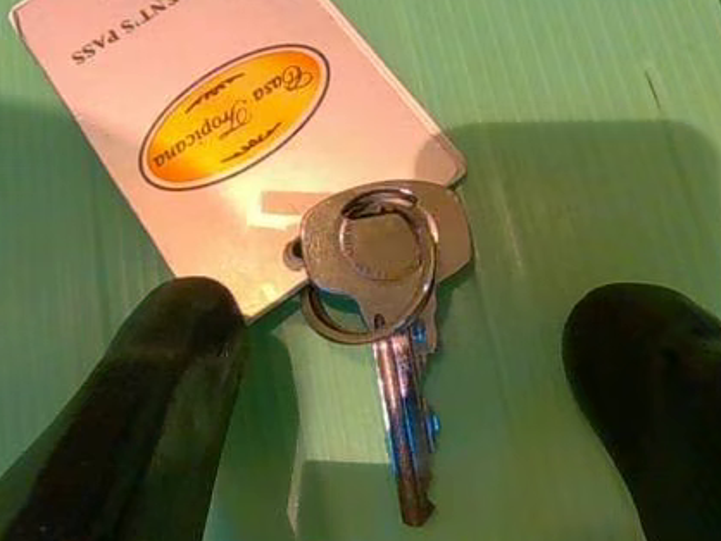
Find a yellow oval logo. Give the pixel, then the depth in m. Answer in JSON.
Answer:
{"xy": [219, 105], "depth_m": 0.120}

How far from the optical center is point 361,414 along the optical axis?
106 millimetres

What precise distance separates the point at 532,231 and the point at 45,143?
8.7cm

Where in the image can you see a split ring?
(390, 279)

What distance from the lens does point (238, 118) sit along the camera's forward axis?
0.119 meters

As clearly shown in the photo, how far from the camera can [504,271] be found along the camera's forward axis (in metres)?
0.111

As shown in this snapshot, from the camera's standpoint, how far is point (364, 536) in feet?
0.331

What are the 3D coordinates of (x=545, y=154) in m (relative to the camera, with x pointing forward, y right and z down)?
(0.116, 0.031, -0.019)

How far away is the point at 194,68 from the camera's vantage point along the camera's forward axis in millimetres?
124

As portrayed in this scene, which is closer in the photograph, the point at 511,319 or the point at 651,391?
the point at 651,391

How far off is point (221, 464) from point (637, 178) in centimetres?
8.0

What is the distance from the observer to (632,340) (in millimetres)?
87

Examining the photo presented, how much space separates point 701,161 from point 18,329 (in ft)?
0.381

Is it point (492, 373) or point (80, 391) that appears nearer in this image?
point (80, 391)

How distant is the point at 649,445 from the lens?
0.084 m

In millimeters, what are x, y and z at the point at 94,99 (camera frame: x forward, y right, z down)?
(126, -48, -31)

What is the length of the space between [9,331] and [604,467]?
3.86 inches

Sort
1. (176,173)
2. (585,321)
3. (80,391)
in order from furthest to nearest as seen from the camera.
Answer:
(176,173) > (585,321) > (80,391)

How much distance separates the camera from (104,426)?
0.067 m
